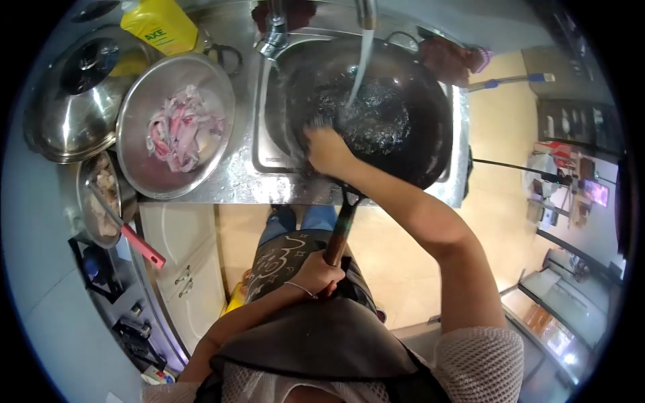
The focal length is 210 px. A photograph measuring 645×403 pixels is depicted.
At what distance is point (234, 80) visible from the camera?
0.355 metres

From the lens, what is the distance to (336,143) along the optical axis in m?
0.296

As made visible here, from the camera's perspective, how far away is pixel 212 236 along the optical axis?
39.22 inches

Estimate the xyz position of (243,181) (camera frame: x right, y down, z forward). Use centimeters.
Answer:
(-15.3, -5.4, 41.4)

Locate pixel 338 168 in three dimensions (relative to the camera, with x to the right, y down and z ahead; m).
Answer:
(0.031, -0.053, 0.287)

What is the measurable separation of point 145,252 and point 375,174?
0.437 metres

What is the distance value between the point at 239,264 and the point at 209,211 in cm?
44.9

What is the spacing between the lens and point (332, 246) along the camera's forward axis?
35.8 cm

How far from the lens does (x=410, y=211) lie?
0.818 feet

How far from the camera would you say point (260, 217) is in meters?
1.148

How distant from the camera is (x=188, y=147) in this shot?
36.2 centimetres

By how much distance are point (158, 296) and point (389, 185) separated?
28.09 inches

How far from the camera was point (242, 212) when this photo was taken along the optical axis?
3.723 feet

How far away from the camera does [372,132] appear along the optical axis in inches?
18.38

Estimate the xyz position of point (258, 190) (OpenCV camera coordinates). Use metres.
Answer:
(-0.121, -0.033, 0.423)
